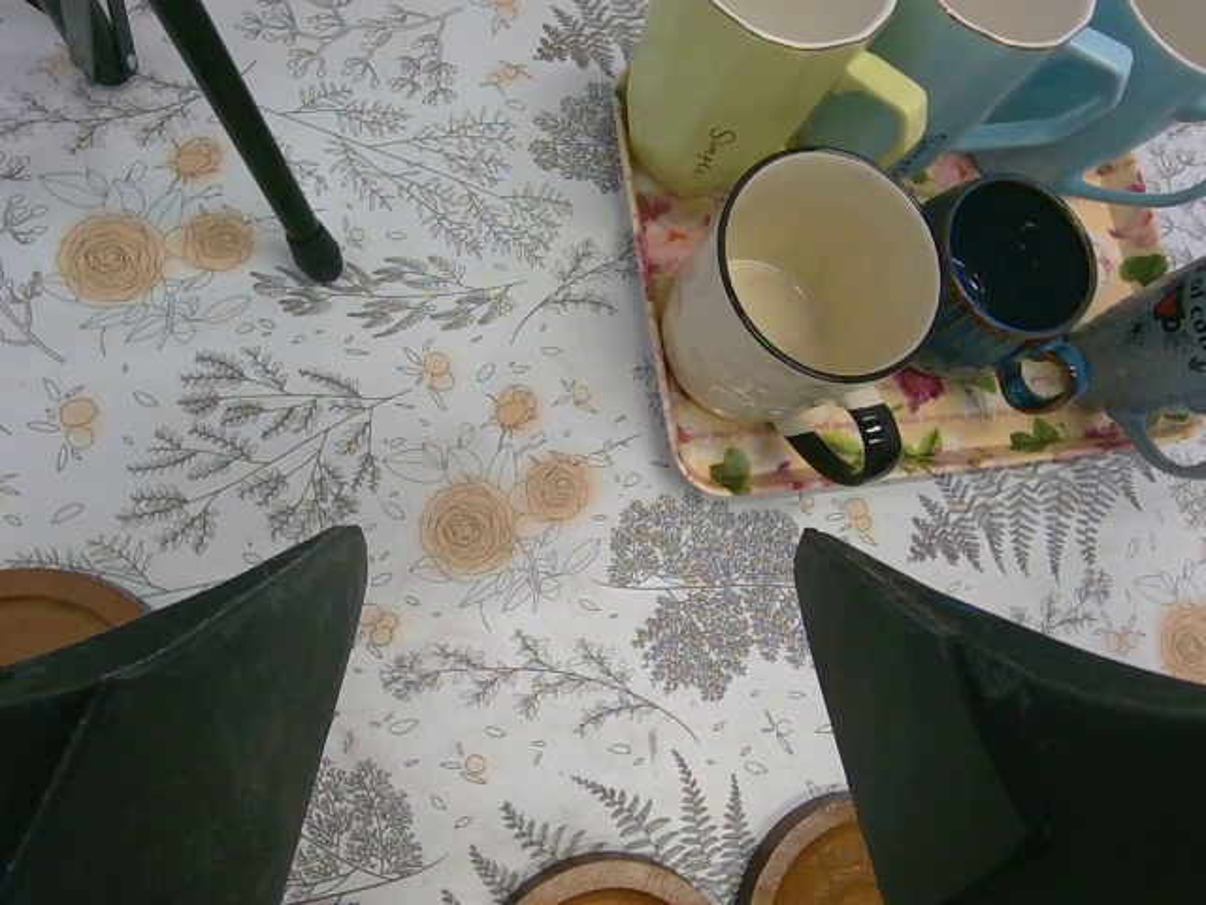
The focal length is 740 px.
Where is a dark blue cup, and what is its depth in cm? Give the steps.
Location: (1014, 249)
Edges: (1002, 395), (1013, 175)
Size in pixels = sqrt((1013 - 1002)^2 + (395 - 175)^2) = 220 px
True size ≈ 9.7 cm
Depth = focal length * true size / size in pixels = 740 * 9.7 / 220 = 32.6 cm
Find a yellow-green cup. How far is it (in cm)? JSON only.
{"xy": [730, 74], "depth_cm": 25.8}
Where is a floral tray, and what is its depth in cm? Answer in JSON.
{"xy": [956, 425], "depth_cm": 36.1}
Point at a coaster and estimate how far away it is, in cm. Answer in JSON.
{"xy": [51, 608], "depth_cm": 26.0}
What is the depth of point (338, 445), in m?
0.302
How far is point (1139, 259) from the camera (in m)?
0.400
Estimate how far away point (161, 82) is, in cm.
31.7
